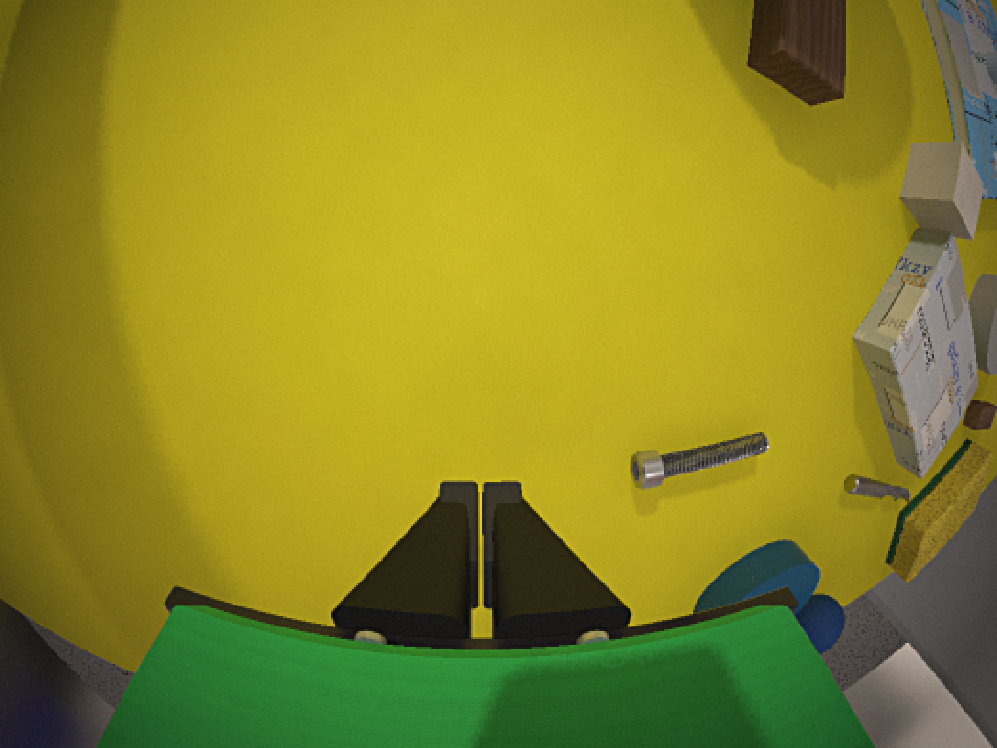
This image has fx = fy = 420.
[request] Relative to my gripper, is the roll of tape at pixel (764,576) on the left or the right?
a. left
b. right
[reply] b
[request] Can you tell me the distance from the gripper's fingers to the cube at pixel (938,190)?
a. 12 cm
b. 57 cm
c. 34 cm
d. 20 cm
[reply] d
[request] What distance separates the box at pixel (921,349) from the camera?
a. 10 cm
b. 29 cm
c. 6 cm
d. 18 cm
[reply] a
[request] What's the left-right and up-down distance between where the gripper is pointing and the ball?
a. 18 cm to the right / 12 cm up
b. 18 cm to the left / 12 cm up
c. 18 cm to the left / 12 cm down
d. 18 cm to the right / 12 cm down
[reply] d
[request] Forward distance along the gripper's axis, fingertips to the drill bit?
a. 2 cm
b. 4 cm
[reply] a
[request] how much further does the gripper need to advance to be level with the surface at (157,352)
(Unit: cm) Roughly is fine.
[reply] 2 cm.
